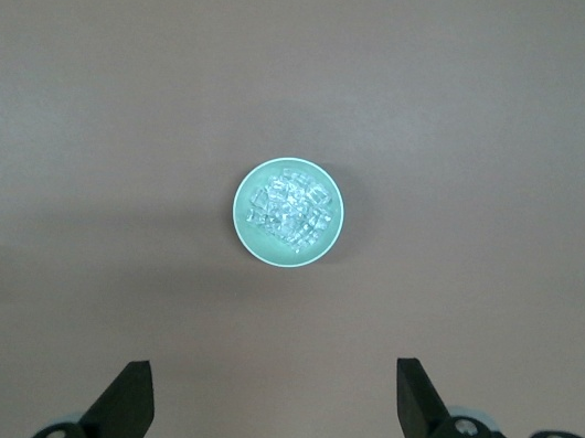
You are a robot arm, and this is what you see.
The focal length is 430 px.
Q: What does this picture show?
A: A small round bowl holding clear, ice-like pieces sits on a plain surface, with two dark gripper fingers at the bottom edge.
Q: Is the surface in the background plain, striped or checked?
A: Plain
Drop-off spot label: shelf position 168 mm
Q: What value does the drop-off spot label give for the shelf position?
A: The label gives a shelf position of 168 mm.
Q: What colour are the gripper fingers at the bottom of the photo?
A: The gripper fingers are black.
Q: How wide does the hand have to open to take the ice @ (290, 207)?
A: About 0.096 metres.
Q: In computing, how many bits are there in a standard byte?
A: Eight bits
